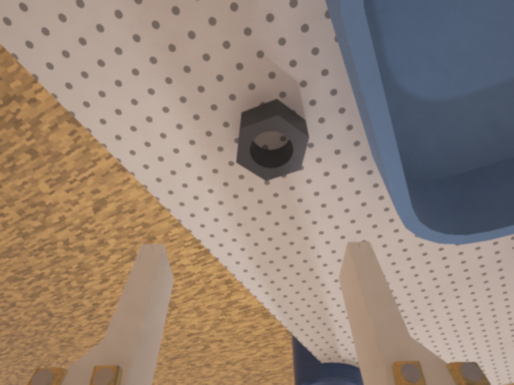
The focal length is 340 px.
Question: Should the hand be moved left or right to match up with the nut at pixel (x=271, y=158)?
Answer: Right

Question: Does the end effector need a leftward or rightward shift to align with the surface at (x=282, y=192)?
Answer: Right

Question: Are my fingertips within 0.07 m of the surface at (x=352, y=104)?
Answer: No

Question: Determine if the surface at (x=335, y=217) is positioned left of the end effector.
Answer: No

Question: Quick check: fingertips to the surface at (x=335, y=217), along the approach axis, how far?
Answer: 100 mm

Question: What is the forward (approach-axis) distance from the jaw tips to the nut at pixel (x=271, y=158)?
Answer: 91 mm

